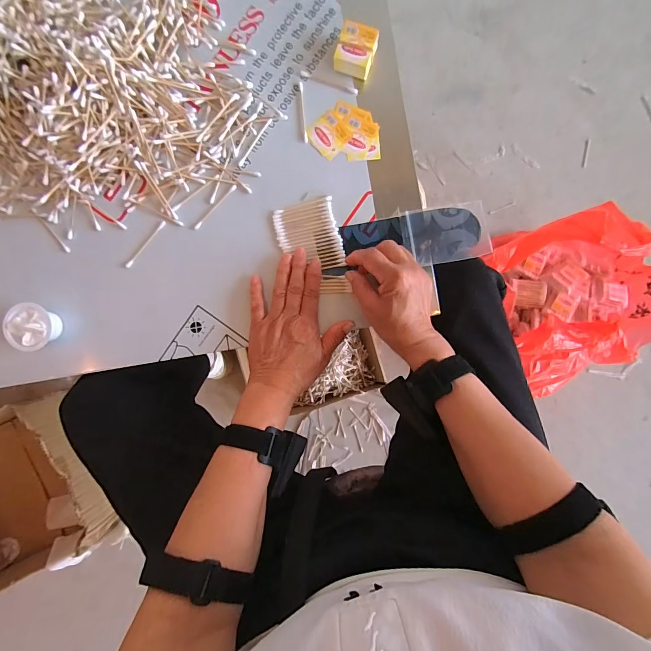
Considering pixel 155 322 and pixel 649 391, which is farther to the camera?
pixel 649 391

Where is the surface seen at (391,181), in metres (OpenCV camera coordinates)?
(0.079, -0.174, 0.399)

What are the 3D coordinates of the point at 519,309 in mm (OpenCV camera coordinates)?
(431, -36, 736)

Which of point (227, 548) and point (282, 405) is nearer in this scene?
point (227, 548)

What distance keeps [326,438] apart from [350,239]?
591 mm

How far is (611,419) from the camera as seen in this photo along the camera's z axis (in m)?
0.82

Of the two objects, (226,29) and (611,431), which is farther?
(611,431)

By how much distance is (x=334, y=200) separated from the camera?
1.313ft

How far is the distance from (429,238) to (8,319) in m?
0.49

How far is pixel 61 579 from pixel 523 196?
1.55 m

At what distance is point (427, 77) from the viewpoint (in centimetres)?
86.6

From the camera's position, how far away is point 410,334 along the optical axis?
333mm

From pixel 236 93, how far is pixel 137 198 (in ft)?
0.56

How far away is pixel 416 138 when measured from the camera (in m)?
0.86

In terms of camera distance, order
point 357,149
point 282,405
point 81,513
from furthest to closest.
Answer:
point 81,513 → point 357,149 → point 282,405

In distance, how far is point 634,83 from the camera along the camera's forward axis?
83.7 cm

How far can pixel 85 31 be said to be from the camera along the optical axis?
35.7 cm

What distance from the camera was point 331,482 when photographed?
43.1 centimetres

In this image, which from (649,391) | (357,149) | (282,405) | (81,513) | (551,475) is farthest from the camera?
(649,391)

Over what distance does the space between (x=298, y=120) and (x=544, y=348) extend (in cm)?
55.2

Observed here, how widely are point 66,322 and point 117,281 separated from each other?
79 mm

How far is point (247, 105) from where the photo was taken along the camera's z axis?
1.300 ft

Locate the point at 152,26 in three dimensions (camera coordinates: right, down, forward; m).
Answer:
(-0.196, -0.338, 0.375)
